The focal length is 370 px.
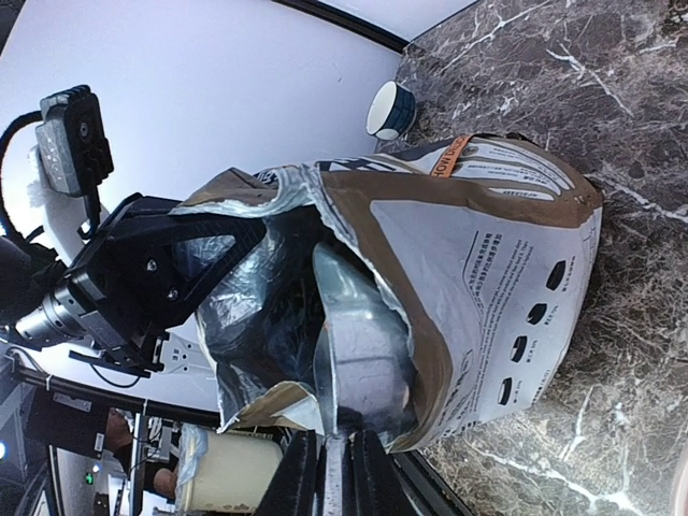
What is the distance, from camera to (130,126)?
2.169 ft

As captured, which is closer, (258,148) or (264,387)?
(264,387)

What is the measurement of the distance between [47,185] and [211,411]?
815mm

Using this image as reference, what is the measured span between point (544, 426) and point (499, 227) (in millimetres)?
231

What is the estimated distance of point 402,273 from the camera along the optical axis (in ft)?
0.387

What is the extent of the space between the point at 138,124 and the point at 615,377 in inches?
33.89

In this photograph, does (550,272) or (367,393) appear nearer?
(367,393)

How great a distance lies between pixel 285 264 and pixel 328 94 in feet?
2.259

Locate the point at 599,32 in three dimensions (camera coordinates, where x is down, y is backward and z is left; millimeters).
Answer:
(-248, -279, -292)

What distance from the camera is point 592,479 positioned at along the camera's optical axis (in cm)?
20.8

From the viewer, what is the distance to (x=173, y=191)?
71.5 cm

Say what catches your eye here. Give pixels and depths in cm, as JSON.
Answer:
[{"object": "metal scoop", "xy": [360, 344], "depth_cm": 10.1}]

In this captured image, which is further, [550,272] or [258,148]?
[258,148]

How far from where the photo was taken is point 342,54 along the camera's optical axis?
778 mm

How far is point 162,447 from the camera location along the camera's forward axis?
867 mm

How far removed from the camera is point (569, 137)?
1.036 ft

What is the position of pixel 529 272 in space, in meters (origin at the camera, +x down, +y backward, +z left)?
(0.007, -0.169, -0.099)

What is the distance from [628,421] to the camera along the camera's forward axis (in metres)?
0.200
